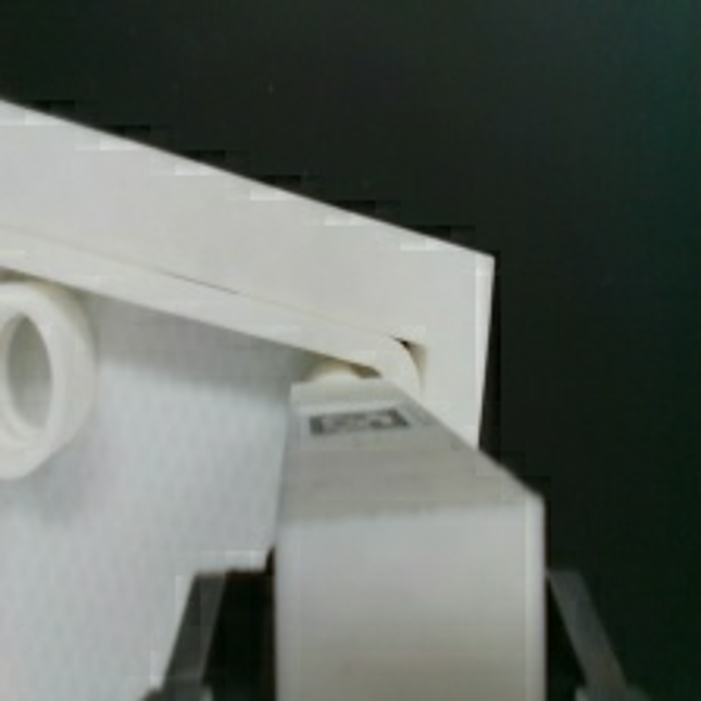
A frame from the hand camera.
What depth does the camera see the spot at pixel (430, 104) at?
19.0 cm
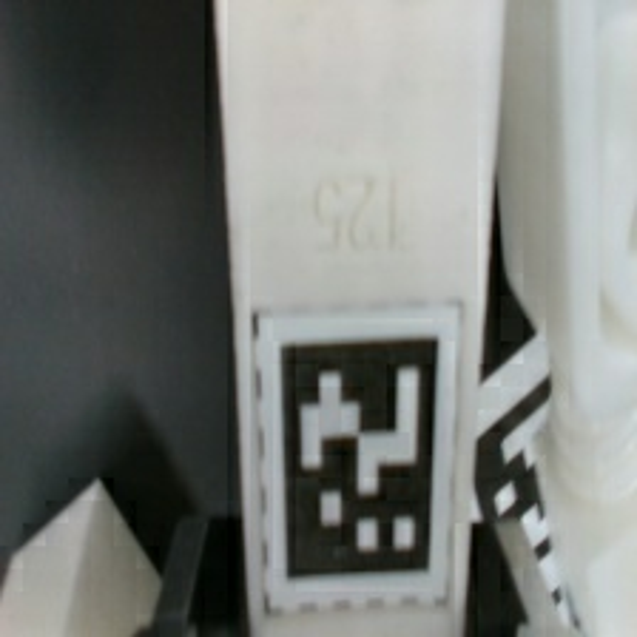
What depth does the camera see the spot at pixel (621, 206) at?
9.0 cm
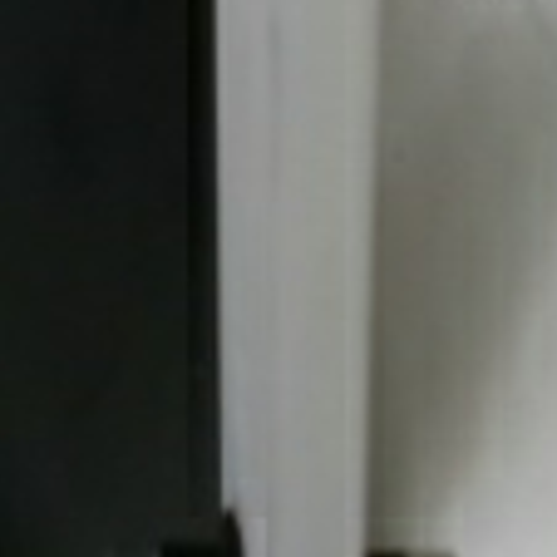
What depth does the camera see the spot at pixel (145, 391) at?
16.9 cm
